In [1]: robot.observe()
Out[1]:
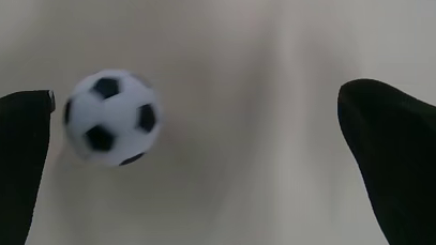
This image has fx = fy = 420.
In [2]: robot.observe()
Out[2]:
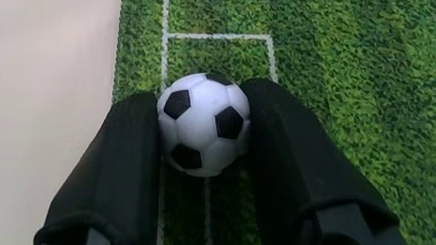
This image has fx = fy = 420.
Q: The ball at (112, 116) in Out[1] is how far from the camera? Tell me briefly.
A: That's 9 centimetres.
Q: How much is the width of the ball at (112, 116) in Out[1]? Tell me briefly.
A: I'd put it at 2 centimetres.
